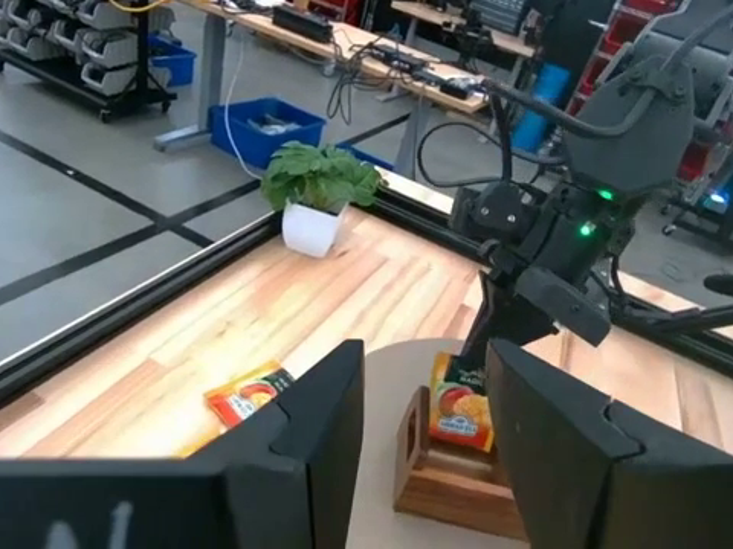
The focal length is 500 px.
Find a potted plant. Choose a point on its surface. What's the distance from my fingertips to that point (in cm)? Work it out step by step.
Where the fingertips would meet: pixel (428, 365), depth ≈ 11.0 cm
Potted plant: pixel (319, 180), depth ≈ 54.9 cm
Ahead = object depth − fingertip depth = 54.9 − 11.0 = 43.9 cm
Right of the fingertips ≈ -8.0 cm
Down from the fingertips ≈ -12.8 cm
Straight-line distance = √(ahead² + right² + down²) = √(43.9² + (-8.0)² + (-12.8)²) = 46.4 cm
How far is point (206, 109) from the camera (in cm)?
277.1
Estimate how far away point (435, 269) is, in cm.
67.6
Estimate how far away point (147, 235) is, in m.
1.966
